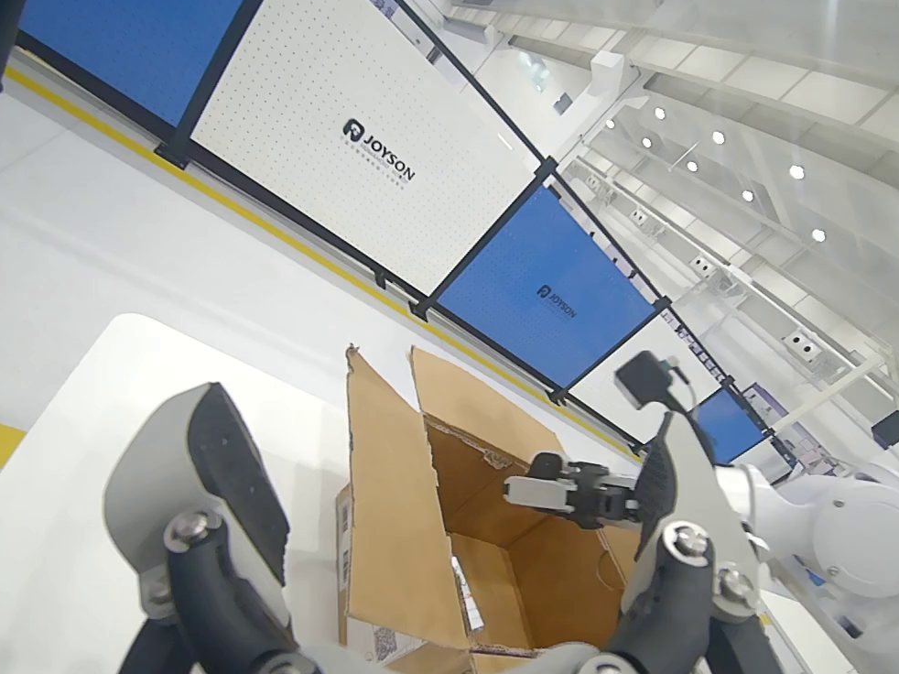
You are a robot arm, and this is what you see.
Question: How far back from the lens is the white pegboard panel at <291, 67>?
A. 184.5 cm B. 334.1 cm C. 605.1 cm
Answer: A.

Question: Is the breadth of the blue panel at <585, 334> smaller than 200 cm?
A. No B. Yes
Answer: B.

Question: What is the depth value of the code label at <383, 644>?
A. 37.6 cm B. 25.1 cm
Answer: A.

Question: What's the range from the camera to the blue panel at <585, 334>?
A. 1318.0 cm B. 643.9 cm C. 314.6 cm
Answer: C.

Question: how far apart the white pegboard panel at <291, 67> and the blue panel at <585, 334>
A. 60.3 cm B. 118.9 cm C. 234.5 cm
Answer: C.

